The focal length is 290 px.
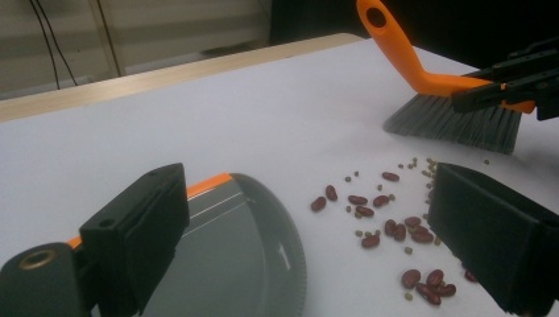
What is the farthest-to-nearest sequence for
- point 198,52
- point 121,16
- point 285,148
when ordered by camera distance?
1. point 198,52
2. point 121,16
3. point 285,148

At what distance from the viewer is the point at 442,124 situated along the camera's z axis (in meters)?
0.35

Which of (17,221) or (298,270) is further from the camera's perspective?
(17,221)

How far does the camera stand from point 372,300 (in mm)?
183

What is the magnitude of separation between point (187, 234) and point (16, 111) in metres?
0.30

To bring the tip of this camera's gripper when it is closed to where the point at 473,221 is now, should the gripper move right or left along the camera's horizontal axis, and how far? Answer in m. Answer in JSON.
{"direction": "right", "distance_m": 0.037}

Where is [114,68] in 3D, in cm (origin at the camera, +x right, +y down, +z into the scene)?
(-75.6, -41.4, 130.4)

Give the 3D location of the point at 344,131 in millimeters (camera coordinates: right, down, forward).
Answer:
(77, -31, 330)

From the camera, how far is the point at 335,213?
0.24 m

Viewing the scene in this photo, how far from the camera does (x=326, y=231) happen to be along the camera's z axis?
0.22 m

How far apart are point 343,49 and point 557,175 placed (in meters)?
0.38

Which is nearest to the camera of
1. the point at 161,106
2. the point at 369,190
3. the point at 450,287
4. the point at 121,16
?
the point at 450,287

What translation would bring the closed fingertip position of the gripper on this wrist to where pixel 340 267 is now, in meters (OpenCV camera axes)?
(0.033, 0.070, 0.087)

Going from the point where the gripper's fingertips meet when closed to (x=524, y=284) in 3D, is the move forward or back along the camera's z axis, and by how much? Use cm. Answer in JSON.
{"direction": "back", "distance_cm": 5.5}

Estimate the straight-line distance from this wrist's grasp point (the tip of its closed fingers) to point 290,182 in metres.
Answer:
0.15

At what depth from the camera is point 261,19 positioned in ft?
5.50

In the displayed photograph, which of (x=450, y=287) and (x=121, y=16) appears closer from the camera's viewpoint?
(x=450, y=287)

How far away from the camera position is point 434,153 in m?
0.31

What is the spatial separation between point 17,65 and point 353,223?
4.508 ft

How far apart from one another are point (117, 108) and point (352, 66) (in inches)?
14.25

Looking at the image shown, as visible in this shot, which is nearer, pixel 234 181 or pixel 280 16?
pixel 234 181

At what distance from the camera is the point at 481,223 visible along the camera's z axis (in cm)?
6.7

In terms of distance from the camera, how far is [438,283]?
19.3 cm

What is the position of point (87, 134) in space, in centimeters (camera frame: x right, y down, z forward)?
(-19.2, -2.4, 28.6)

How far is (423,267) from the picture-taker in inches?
8.02

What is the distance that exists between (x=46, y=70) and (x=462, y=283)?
145.5cm

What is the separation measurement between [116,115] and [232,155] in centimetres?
14.6
